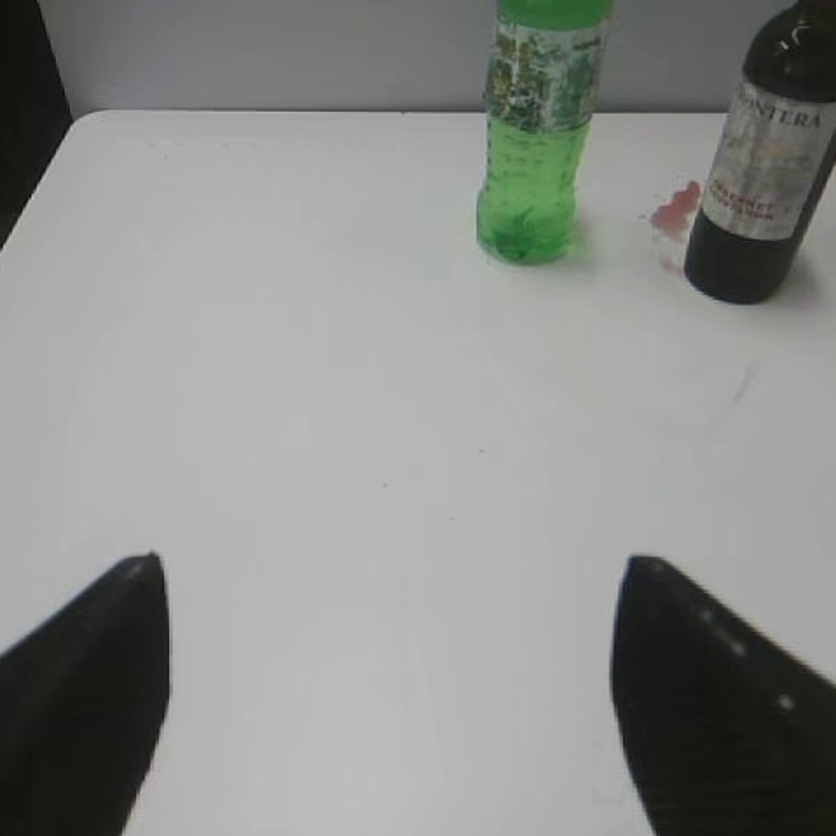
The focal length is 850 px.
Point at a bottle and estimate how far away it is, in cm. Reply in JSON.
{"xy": [774, 157], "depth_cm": 42.6}
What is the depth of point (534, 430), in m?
0.44
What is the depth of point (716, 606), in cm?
10.3
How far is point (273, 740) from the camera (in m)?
0.34
